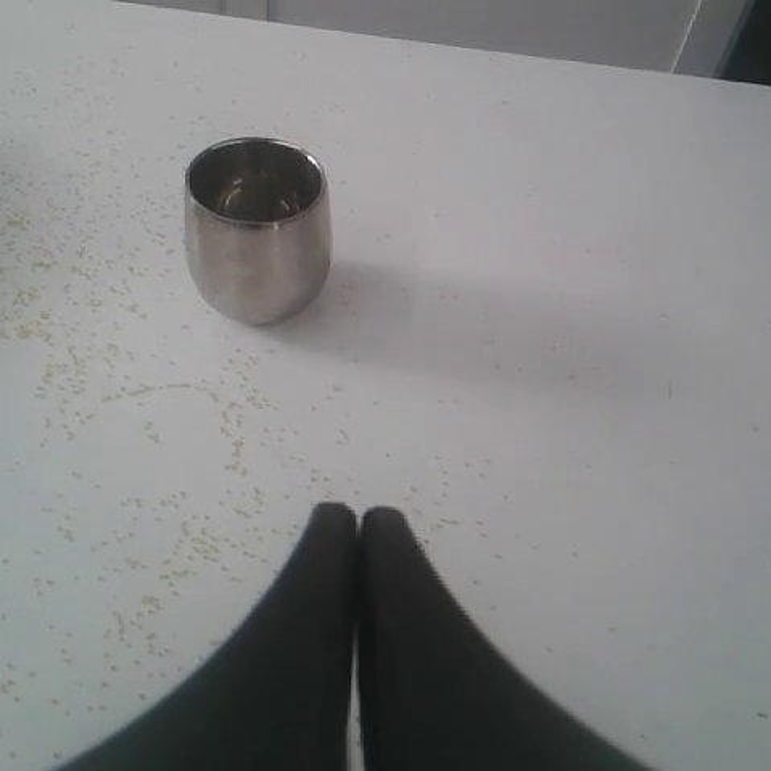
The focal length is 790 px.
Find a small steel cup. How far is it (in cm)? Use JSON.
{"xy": [251, 277], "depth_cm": 38.1}
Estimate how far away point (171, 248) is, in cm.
45.8
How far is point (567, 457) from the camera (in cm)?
37.9
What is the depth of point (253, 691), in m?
0.070
